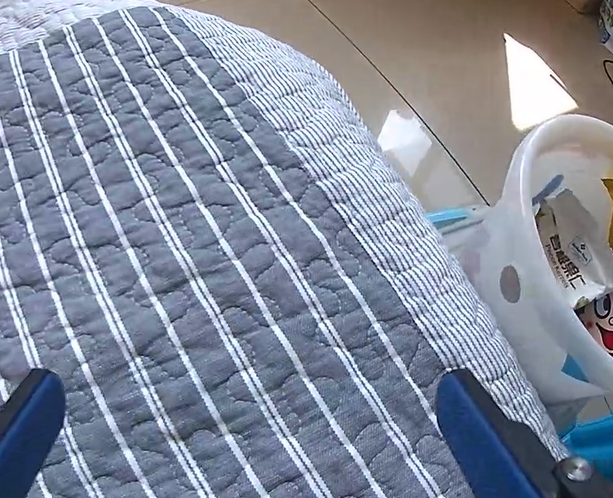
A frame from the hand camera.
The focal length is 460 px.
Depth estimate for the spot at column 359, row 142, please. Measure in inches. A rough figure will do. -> 11
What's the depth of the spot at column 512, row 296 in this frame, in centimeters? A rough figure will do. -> 25
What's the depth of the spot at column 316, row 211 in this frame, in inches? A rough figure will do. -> 9
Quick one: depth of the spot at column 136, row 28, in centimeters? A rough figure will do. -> 27
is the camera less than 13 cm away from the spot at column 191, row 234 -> Nope.
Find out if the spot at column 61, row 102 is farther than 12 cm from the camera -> Yep.
